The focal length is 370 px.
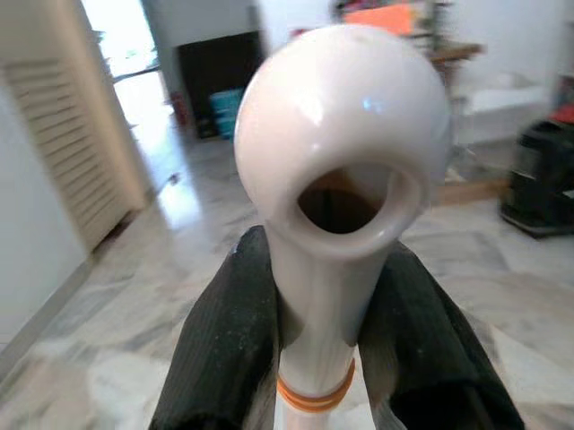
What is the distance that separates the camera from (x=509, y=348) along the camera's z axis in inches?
37.69

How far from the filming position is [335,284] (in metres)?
0.063

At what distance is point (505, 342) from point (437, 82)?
3.686 ft

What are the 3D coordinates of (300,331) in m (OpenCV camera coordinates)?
(0.002, 0.024, 0.076)

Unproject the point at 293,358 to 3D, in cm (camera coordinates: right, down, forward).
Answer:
(0.1, 3.4, 8.8)

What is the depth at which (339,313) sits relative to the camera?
0.228 ft

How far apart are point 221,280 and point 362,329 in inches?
1.25

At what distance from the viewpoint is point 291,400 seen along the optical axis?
0.342 ft

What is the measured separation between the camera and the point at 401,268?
0.238 ft

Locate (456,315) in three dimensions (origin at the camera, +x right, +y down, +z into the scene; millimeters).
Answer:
(29, 17, 63)

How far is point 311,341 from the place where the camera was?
79 millimetres

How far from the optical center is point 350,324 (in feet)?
0.242

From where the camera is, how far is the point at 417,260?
2.97 inches

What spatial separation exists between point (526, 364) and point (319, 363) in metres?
1.083

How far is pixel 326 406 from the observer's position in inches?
4.09

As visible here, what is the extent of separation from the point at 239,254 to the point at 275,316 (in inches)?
0.63

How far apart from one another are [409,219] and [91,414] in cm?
120.3

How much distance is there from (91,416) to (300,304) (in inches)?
46.22
